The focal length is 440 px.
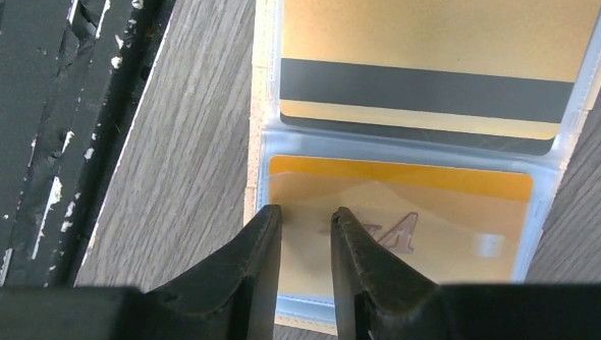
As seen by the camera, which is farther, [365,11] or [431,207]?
[431,207]

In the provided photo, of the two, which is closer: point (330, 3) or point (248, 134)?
point (330, 3)

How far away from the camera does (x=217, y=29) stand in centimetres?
13.6

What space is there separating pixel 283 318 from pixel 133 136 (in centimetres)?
8.8

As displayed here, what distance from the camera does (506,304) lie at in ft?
0.109

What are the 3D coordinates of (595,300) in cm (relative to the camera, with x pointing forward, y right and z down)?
(3.3, 2.3, 1.0)

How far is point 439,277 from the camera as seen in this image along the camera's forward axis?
0.154 meters

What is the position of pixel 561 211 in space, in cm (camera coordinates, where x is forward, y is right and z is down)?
(14.9, 9.0, 1.4)

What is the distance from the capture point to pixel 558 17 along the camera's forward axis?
117mm

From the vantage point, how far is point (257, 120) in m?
0.142

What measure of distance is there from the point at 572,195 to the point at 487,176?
0.113ft

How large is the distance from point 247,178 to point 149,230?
0.148 ft

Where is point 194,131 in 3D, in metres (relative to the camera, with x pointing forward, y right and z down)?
(0.151, -0.036, -0.013)

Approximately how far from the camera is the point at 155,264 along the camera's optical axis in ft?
0.571

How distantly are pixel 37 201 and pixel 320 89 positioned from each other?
11.6 centimetres

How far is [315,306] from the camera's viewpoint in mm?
168

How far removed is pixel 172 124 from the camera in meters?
0.150

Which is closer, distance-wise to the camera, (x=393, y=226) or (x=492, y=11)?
(x=492, y=11)

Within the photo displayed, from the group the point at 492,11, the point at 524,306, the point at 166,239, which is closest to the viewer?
the point at 524,306

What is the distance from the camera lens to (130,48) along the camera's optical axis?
0.142 metres

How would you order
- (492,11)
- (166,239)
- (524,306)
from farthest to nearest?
1. (166,239)
2. (492,11)
3. (524,306)

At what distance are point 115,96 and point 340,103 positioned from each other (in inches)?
2.99

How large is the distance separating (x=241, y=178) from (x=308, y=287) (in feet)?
0.157
